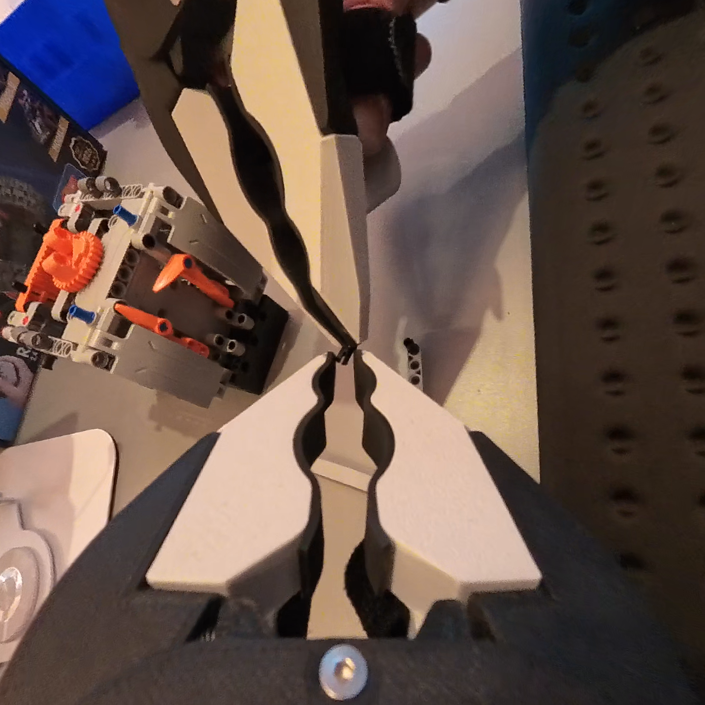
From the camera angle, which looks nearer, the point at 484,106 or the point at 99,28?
the point at 484,106

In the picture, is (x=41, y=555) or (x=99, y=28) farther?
(x=99, y=28)

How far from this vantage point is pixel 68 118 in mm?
415

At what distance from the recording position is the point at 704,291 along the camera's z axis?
0.149 m

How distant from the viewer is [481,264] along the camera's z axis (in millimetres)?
214

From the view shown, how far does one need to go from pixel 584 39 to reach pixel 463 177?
0.076 meters

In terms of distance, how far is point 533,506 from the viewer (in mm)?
73

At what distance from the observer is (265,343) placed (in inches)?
9.51

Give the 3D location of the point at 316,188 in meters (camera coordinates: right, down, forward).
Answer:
(-0.011, -0.047, 0.124)

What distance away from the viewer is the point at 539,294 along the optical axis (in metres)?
0.185

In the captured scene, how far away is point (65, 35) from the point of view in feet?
1.302

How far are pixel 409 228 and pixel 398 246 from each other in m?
0.012

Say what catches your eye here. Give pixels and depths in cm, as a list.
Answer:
- grey holed beam [412, 365]: 20.5 cm

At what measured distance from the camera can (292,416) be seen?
0.099 meters

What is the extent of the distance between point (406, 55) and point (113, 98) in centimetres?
45.8

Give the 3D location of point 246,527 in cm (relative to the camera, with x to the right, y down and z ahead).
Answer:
(-1.9, 3.2, 6.8)
